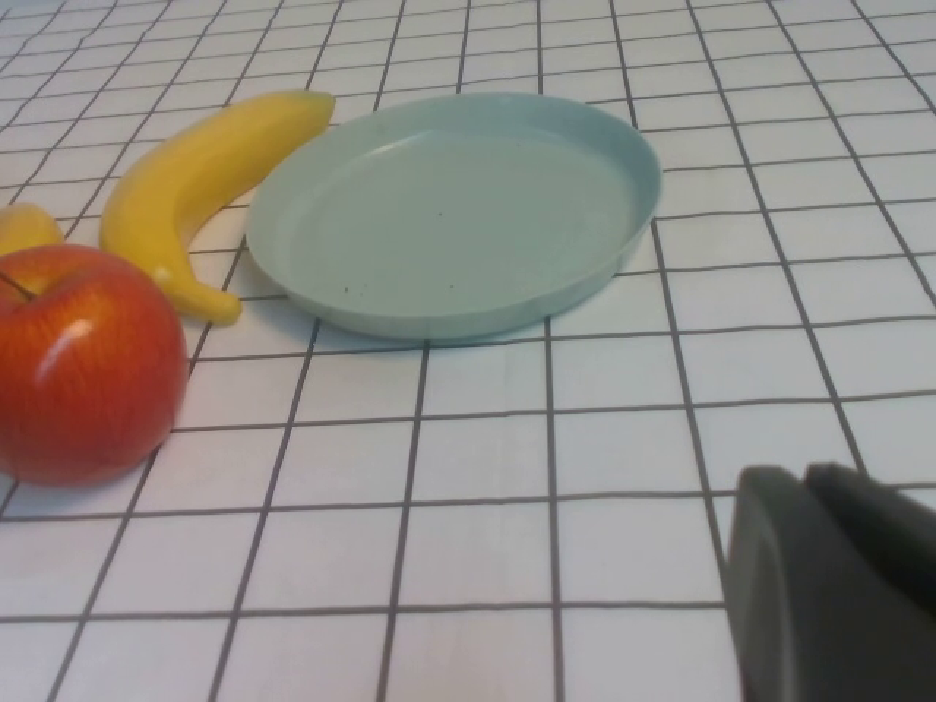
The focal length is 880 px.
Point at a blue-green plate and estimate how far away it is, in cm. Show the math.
Pixel: (454, 220)
Opposite edges: (254, 258), (661, 176)
Apparent size = sqrt((661 - 254)^2 + (258 - 176)^2) = 415 px
Actual size: about 18.1 cm
Distance from the camera = focal length * actual size / apparent size = 880 * 18.1 / 415 = 38.4 cm
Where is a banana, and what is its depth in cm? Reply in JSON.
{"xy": [190, 182], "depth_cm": 41.5}
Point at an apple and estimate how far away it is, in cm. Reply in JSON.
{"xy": [81, 366], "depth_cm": 28.2}
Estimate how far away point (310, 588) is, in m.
0.272
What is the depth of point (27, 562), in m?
0.294
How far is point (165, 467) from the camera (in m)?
0.318
